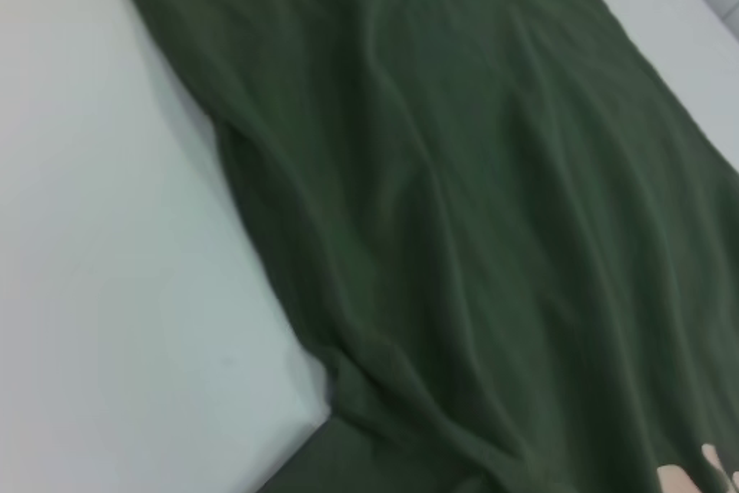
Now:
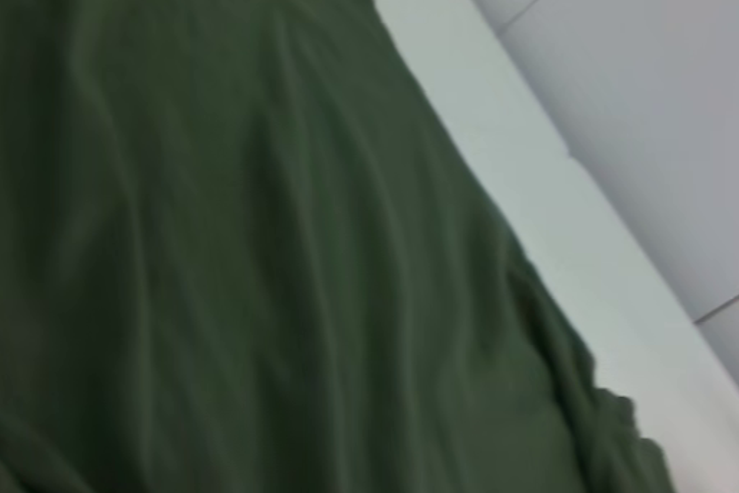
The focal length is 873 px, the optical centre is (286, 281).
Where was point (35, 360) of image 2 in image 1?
[377, 281]
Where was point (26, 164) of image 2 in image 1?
[341, 138]
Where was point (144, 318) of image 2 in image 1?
[452, 254]
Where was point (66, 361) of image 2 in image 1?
[398, 285]
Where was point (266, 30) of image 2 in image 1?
[508, 25]
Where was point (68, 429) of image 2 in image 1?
[408, 334]
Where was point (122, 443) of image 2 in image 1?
[454, 345]
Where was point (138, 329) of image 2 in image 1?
[450, 262]
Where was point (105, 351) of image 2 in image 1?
[426, 279]
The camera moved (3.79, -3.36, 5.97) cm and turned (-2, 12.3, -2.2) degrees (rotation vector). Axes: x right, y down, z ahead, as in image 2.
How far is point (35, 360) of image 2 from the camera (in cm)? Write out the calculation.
Same point in image 1: (377, 281)
Lens distortion: small
Corrected for the turn = (377, 281) rotated by (2, -12.3, 2.2) degrees = (189, 250)
Parallax in x = 189 - 35 = 154 px
Pixels from centre = 189 - 286 = -97 px
Depth = (focal length * move right - pixels from centre * move ahead) / parallax = (873 * 3.79 - (-97) * 5.97) / 154 = (3308.67 - (-579.09)) / 154 = 3887.76 / 154 = 25.2 cm
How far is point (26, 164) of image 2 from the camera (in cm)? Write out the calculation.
Same point in image 1: (341, 138)
Lens distortion: small
Corrected for the turn = (341, 138) rotated by (2, -12.3, 2.2) degrees = (158, 104)
Parallax in x = 158 - 26 = 132 px
Pixels from centre = 158 - 286 = -128 px
Depth = (focal length * move right - pixels from centre * move ahead) / parallax = (873 * 3.79 - (-128) * 5.97) / 132 = (3308.67 - (-764.16)) / 132 = 4072.83 / 132 = 30.9 cm
